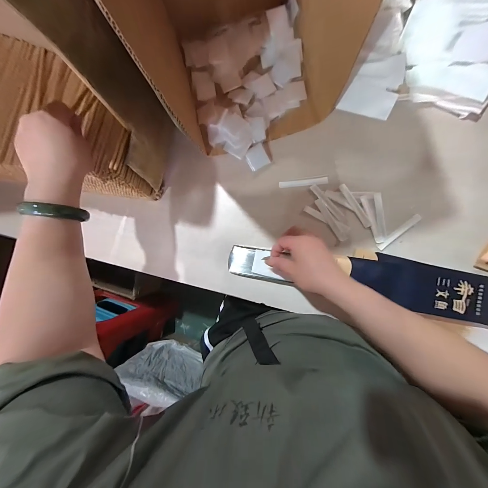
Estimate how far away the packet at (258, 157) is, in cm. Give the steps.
Edge pixels: (251, 146), (262, 168)
Physical size ≈ 4.7 cm
Apparent size = √((262 - 251)² + (168 - 146)²) = 25 px
Focal length ≈ 220 px
Distance = focal length · physical size / apparent size = 220 · 4.7 / 25 = 41.4 cm
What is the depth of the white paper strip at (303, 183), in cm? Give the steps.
Edge pixels: (278, 186), (328, 179)
Physical size ≈ 9.7 cm
Apparent size = √((328 - 278)² + (186 - 179)²) = 50 px
Distance = focal length · physical size / apparent size = 220 · 9.7 / 50 = 42.7 cm
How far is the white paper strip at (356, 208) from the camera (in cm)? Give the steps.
Edge pixels: (341, 184), (369, 227)
Physical size ≈ 9.5 cm
Apparent size = √((369 - 341)² + (227 - 184)²) = 51 px
Distance = focal length · physical size / apparent size = 220 · 9.5 / 51 = 41.0 cm
